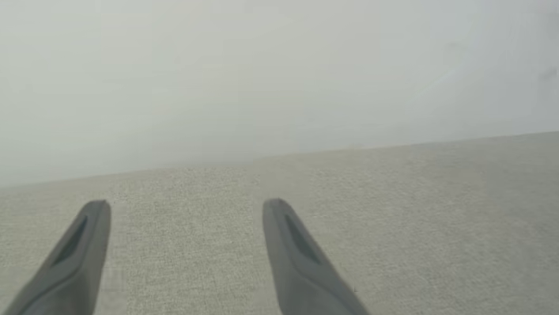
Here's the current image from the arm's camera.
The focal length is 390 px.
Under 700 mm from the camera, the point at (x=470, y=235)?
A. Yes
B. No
A. Yes
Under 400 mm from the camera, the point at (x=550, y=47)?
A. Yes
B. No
B. No
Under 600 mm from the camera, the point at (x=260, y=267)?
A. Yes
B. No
A. Yes
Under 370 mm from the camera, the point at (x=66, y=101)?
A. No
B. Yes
A. No
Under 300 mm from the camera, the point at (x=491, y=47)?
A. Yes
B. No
B. No
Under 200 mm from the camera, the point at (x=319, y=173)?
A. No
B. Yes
A. No
